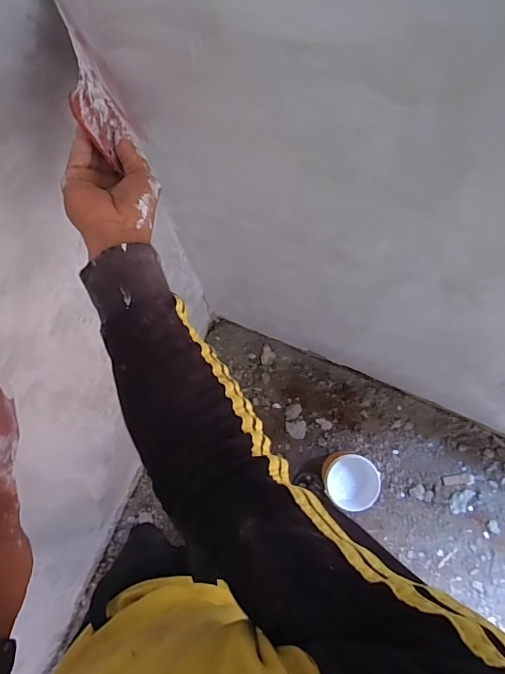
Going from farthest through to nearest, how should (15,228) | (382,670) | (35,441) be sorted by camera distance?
1. (35,441)
2. (15,228)
3. (382,670)

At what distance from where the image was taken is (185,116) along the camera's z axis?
498mm

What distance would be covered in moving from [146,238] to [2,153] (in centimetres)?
16.5

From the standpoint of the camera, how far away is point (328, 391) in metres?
1.386

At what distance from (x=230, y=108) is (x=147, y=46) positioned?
9.6 centimetres

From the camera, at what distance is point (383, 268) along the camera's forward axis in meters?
0.637

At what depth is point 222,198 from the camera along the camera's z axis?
66.3 centimetres

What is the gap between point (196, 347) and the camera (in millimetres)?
374

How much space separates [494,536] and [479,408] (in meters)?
0.458

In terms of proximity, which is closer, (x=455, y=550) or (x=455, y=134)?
(x=455, y=134)

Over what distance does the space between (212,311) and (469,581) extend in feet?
3.632

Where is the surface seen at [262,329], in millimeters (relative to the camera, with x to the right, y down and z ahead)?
(33, -25, 1324)

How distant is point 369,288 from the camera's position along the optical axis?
28.59 inches

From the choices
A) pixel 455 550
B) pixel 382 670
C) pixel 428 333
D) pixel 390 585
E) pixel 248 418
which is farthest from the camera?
pixel 455 550

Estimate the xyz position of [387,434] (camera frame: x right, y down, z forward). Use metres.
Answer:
(0.431, 0.310, 1.339)

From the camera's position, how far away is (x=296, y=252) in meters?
0.719

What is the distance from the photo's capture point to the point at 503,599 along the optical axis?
1213 millimetres

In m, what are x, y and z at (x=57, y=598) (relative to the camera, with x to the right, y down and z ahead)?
(-0.479, 0.641, 1.029)

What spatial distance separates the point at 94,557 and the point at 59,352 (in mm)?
784

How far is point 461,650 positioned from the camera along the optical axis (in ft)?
0.627

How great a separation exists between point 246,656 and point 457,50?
1.375 feet

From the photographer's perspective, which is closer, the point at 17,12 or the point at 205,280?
the point at 17,12

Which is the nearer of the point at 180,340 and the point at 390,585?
the point at 390,585
